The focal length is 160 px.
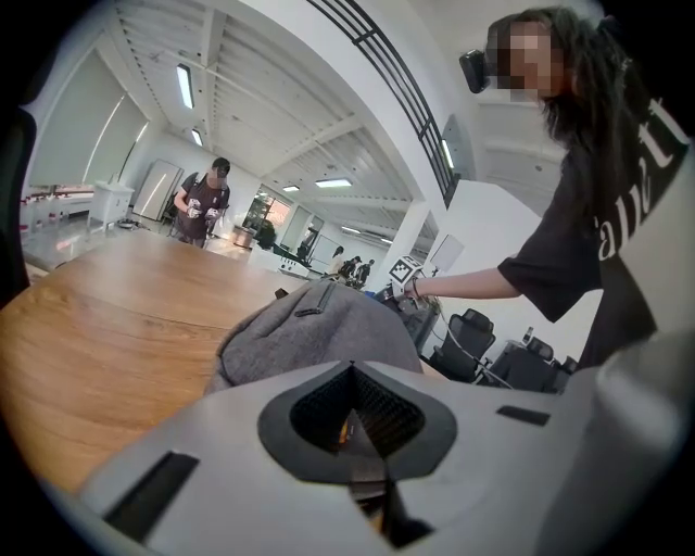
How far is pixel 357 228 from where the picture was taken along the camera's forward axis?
16.330ft

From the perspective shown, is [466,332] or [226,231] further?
[226,231]

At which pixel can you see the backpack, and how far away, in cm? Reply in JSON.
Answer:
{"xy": [316, 332], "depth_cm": 18.7}

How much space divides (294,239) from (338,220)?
1.582 meters

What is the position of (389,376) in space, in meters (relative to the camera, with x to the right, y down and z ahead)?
(0.021, 0.053, 0.080)

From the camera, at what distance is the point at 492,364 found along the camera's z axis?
5.053 feet

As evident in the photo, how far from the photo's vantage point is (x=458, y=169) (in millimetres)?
3120

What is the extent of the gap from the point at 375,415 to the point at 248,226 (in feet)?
20.188

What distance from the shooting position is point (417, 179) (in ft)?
6.442

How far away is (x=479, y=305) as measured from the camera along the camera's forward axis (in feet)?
6.981

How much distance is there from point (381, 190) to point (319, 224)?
8.863ft

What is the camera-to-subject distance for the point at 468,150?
2.680 m

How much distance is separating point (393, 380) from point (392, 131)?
2.172 meters

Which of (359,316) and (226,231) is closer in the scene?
(359,316)

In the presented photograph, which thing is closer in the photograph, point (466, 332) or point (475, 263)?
point (466, 332)

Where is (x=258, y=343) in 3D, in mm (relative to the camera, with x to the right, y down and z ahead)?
(-87, 61, 139)

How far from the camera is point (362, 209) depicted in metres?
4.084

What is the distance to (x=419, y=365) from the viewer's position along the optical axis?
253 mm
